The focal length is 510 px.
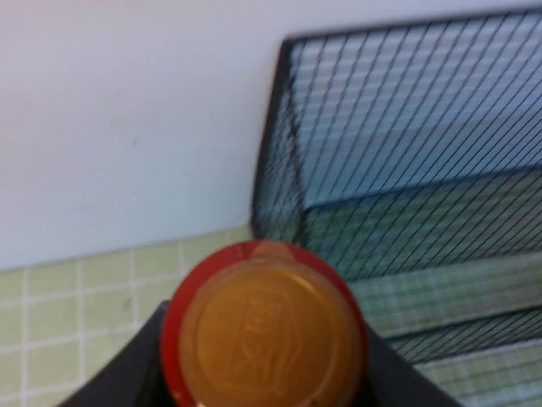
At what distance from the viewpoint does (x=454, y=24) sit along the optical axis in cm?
31.9

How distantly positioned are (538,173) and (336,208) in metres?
0.227

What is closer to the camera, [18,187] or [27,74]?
[27,74]

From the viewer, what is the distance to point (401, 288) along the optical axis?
1.666 feet

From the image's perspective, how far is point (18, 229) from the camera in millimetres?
409

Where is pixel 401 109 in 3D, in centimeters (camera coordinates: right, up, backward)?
(9.5, 6.8, -37.9)

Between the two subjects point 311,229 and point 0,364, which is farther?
point 311,229

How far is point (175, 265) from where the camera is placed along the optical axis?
1.629ft

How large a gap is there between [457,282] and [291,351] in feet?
1.578

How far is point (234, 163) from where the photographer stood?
15.95 inches

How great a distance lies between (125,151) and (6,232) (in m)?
0.142

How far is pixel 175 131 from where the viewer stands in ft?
1.145

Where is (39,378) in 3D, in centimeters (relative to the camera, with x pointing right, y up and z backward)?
(-20.1, -15.2, -43.4)

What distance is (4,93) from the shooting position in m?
0.273

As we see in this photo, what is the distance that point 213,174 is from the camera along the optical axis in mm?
411

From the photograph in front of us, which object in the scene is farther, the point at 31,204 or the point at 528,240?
the point at 528,240

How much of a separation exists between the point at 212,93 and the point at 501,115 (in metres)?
0.250

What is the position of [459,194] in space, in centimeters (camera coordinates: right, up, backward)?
(20.2, 1.0, -56.3)

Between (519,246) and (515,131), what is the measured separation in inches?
5.57

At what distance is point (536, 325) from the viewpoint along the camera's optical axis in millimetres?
503

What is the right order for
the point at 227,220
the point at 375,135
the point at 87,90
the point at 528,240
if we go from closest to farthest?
1. the point at 87,90
2. the point at 375,135
3. the point at 227,220
4. the point at 528,240

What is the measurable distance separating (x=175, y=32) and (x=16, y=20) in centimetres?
7.8

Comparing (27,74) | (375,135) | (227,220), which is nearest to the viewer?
(27,74)
